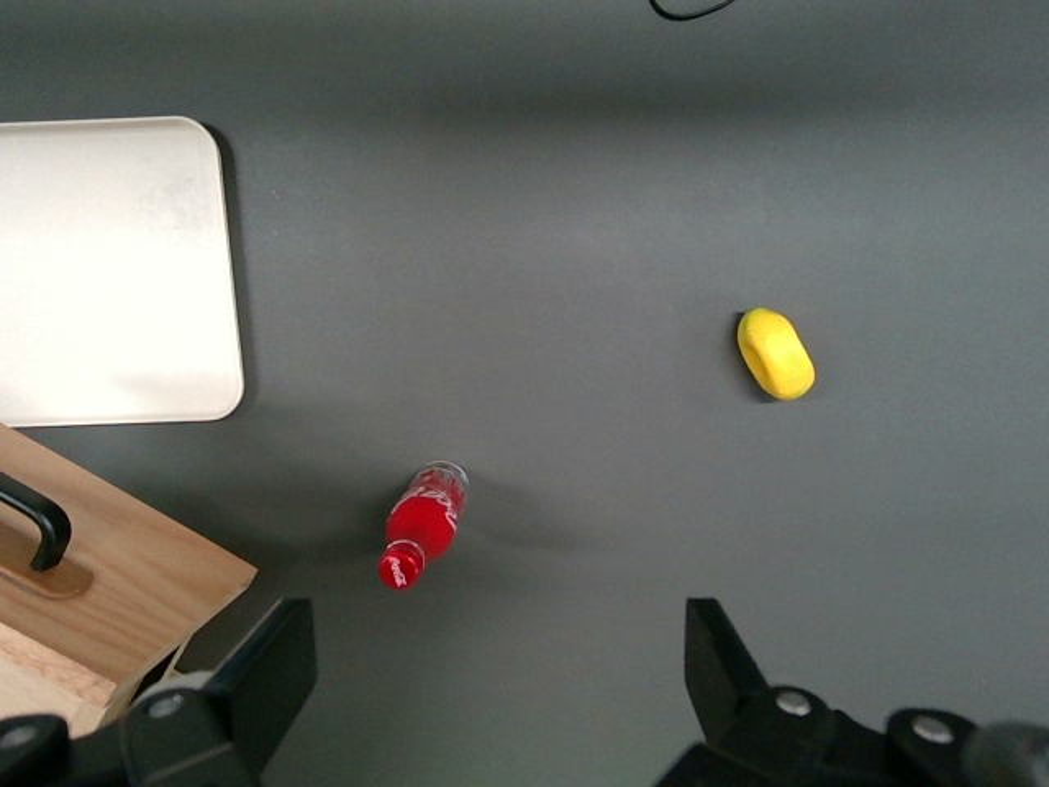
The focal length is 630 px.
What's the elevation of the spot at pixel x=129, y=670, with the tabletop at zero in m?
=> ~0.301 meters
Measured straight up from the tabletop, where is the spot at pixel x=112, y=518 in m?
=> ~0.204 meters
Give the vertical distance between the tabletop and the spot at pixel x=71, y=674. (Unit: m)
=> ~0.314 meters
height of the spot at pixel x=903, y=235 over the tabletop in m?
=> ~0.000 meters
